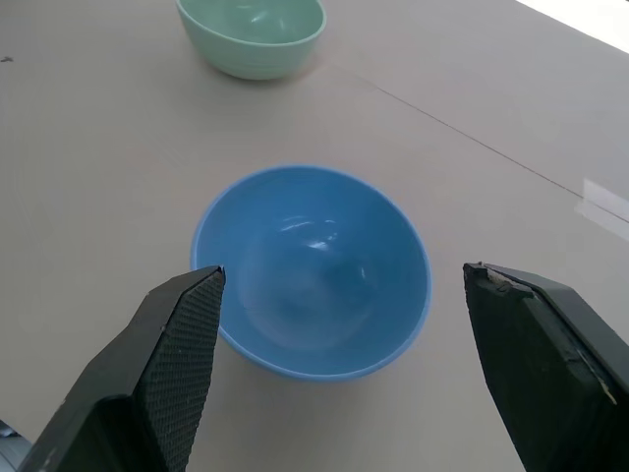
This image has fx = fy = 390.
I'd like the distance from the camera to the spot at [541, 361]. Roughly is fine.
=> 7 centimetres from the camera.
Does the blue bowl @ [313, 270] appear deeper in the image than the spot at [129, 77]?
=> nope
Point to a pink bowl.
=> This photo doesn't show any pink bowl.
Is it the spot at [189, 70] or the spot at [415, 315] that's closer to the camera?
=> The spot at [415, 315].
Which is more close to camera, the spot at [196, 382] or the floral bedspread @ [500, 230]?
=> I can't find the floral bedspread in this picture.
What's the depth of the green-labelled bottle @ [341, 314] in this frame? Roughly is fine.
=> I can't answer that: there isn't a green-labelled bottle in the photo.
